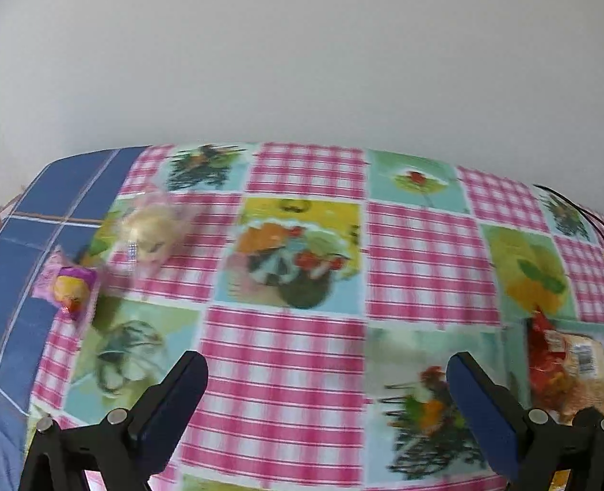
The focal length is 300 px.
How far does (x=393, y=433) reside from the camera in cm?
16.1

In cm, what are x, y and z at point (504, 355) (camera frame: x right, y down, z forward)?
(16.7, 8.9, 18.9)

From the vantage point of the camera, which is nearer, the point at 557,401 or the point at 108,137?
the point at 557,401

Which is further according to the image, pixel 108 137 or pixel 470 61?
pixel 108 137

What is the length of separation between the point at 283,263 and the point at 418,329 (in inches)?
4.76

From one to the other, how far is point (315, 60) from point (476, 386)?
1.113 ft

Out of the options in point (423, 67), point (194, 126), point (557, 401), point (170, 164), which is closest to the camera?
point (557, 401)

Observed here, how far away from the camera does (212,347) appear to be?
0.659 ft

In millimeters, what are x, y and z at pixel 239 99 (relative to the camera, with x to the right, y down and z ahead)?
(-80, -182, 330)

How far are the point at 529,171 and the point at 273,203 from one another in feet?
1.200

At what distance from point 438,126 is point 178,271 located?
33.3cm

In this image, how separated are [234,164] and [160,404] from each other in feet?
0.953

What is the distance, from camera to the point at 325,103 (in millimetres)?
323

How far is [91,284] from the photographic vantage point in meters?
0.202

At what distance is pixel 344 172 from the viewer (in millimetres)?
313

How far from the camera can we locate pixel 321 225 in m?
0.267

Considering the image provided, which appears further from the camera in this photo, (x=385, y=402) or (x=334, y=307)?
(x=334, y=307)

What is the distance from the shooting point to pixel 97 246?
0.866 ft

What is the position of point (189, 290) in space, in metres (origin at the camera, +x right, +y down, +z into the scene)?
(-0.093, 0.035, 0.229)

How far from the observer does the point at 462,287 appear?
22.6 centimetres

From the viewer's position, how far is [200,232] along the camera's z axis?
267mm

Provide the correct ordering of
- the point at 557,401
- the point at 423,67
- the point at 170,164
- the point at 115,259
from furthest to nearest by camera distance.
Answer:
1. the point at 170,164
2. the point at 423,67
3. the point at 115,259
4. the point at 557,401
